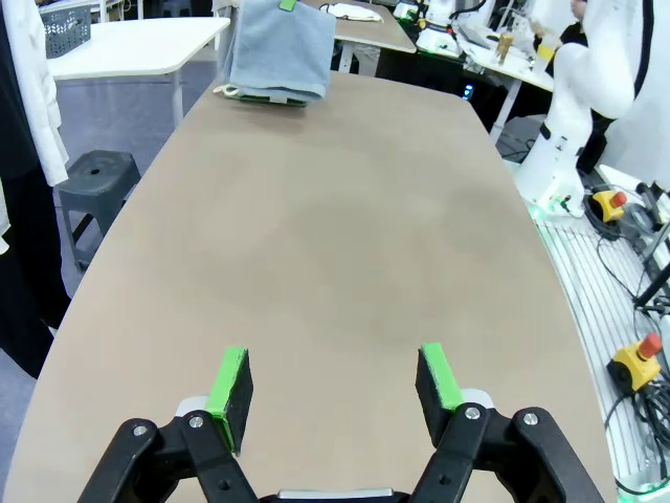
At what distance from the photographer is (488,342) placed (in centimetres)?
38.8

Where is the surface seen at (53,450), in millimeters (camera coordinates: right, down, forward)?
(-242, 166, 234)

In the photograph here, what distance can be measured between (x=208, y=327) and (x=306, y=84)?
458mm

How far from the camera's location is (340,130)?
641 mm

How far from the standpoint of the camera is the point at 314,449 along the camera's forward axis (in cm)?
28.8

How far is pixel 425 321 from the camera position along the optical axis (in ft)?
1.297

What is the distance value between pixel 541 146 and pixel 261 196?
0.656 meters

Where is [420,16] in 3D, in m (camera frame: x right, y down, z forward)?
(0.544, -1.513, 2.004)

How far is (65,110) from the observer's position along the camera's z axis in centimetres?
220.9

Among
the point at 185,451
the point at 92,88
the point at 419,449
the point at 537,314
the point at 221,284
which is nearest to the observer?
the point at 185,451

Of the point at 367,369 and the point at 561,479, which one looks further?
the point at 367,369

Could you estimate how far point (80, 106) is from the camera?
226.6 cm

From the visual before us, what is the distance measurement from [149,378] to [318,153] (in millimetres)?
415

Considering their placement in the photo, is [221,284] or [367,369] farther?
[221,284]

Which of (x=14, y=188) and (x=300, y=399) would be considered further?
(x=14, y=188)

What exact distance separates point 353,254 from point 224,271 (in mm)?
150

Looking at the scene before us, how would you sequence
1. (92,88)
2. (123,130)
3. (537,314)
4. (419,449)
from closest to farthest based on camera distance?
(419,449), (537,314), (123,130), (92,88)

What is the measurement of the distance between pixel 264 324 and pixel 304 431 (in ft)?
0.371

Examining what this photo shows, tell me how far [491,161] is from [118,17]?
372.2 cm

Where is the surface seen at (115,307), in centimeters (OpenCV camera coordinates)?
(-22.3, 5.1, 34.4)

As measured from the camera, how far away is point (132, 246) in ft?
1.312

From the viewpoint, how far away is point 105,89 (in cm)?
246.8

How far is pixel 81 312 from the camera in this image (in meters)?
0.330
